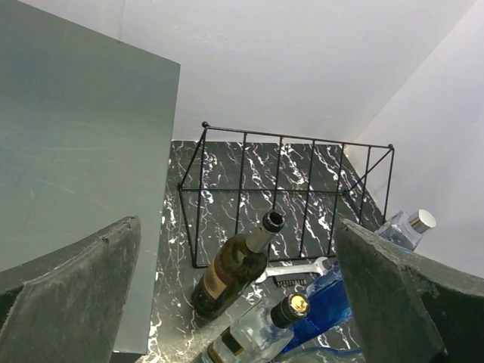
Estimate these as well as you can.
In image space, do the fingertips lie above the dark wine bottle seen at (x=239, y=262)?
Yes.
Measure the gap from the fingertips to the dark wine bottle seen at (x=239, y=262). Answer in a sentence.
The gap from the gripper tips to the dark wine bottle seen at (x=239, y=262) is around 33.6 centimetres.
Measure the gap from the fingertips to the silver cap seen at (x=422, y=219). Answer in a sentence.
The gap from the gripper tips to the silver cap seen at (x=422, y=219) is around 44.6 centimetres.
